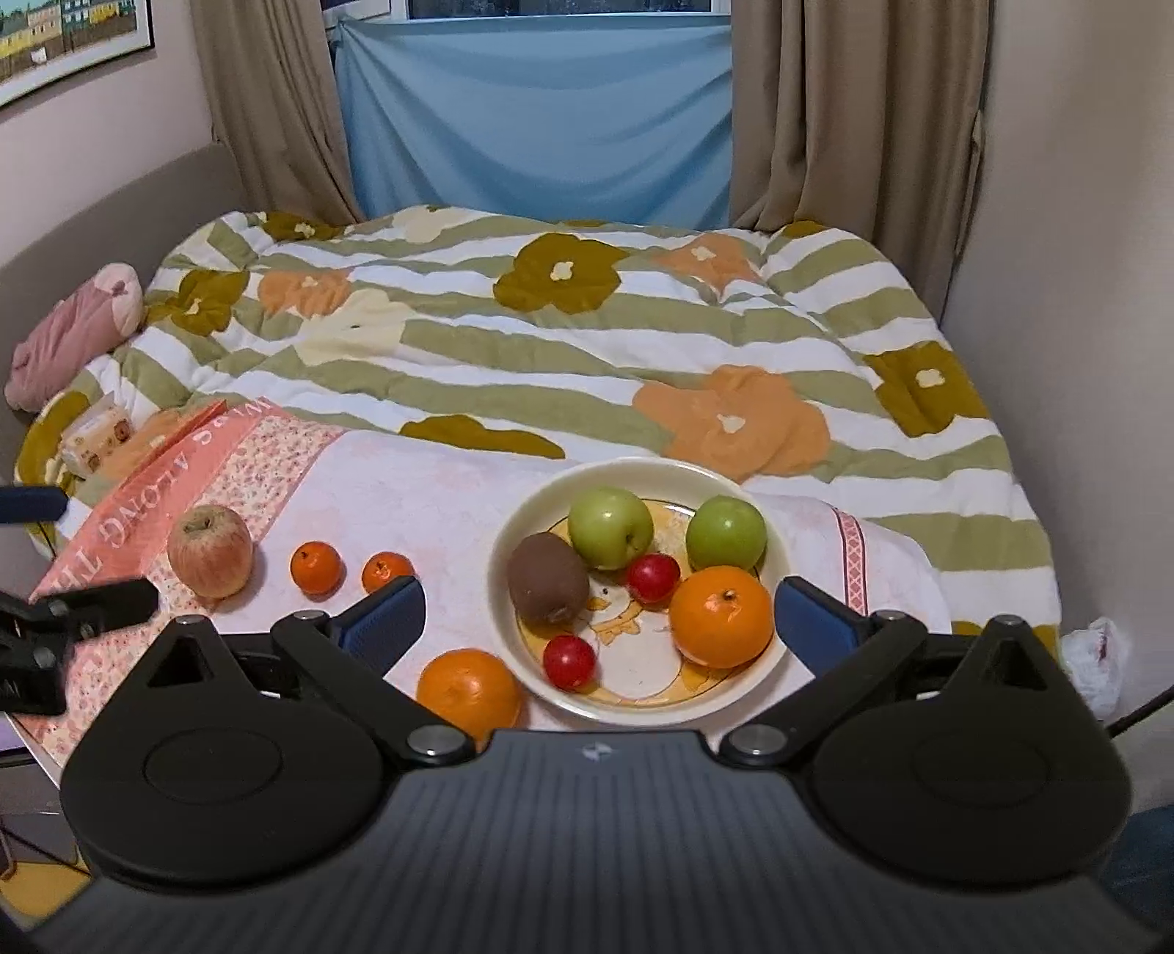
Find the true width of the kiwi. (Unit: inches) 2
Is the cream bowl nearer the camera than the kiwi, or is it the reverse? kiwi
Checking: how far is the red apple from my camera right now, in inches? 12
